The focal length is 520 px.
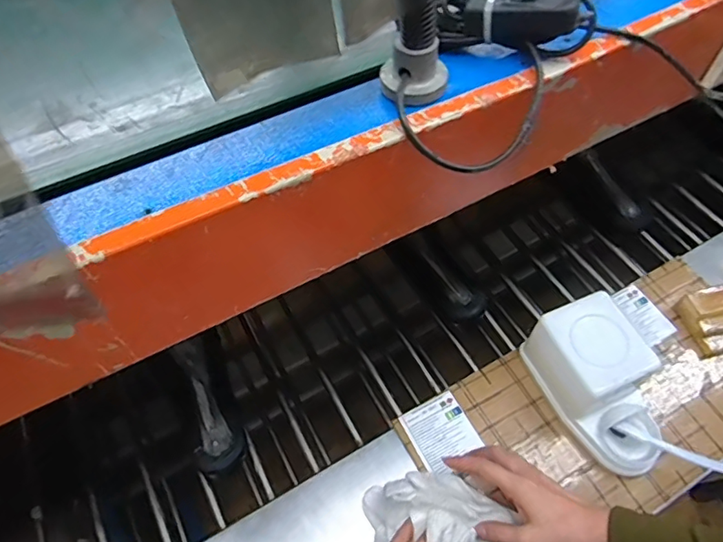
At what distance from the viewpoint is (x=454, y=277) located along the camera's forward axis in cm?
76.6

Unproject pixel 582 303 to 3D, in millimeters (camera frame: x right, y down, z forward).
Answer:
(266, 40, 612)

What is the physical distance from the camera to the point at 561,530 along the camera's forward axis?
18.76 inches

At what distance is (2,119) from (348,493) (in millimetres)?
507

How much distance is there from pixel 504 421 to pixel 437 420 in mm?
84

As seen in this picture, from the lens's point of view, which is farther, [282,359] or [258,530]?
[282,359]

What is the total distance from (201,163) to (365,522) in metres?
0.484

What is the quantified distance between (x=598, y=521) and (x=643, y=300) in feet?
1.225

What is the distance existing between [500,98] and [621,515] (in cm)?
40.6

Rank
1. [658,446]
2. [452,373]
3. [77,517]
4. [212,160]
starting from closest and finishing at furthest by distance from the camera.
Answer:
1. [212,160]
2. [658,446]
3. [77,517]
4. [452,373]

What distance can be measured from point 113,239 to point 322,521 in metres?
0.478

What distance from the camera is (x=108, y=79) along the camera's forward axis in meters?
0.298

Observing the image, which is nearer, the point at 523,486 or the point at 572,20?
the point at 572,20

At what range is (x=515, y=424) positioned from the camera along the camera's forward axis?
0.645m

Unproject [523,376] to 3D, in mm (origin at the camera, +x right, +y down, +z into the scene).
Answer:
(214, 139, 673)

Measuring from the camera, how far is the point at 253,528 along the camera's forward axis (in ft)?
1.988

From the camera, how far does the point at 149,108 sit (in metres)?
0.283

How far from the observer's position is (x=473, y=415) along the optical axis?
0.650 meters

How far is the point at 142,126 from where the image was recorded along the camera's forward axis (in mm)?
277

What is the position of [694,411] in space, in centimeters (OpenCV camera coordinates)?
(42.2, 17.8, 64.4)

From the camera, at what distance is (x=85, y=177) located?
0.259m

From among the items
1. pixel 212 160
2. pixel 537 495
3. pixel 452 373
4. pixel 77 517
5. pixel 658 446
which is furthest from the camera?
pixel 452 373
